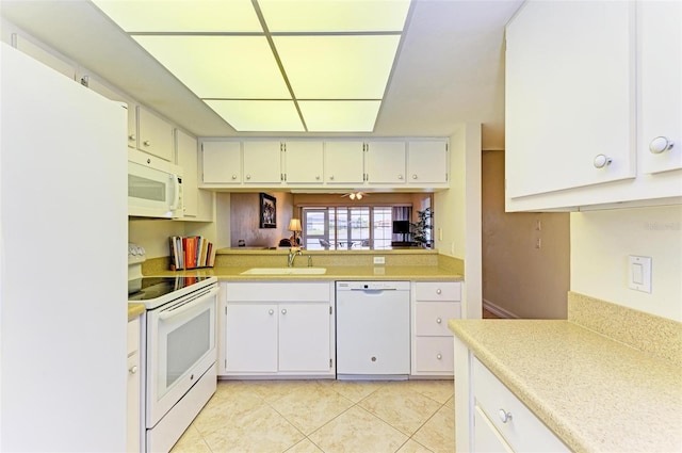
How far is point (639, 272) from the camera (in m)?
0.916
